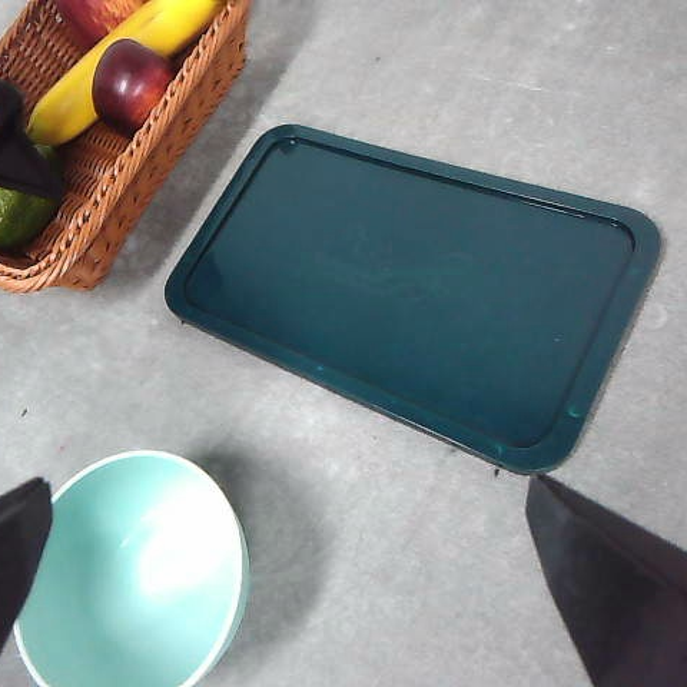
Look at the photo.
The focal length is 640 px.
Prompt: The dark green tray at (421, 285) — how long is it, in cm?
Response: around 27.4 cm

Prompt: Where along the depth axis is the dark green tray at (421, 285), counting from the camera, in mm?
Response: around 386 mm

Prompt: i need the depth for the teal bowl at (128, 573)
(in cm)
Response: around 36.6 cm

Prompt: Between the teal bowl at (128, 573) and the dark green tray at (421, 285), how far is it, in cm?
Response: around 23.8 cm

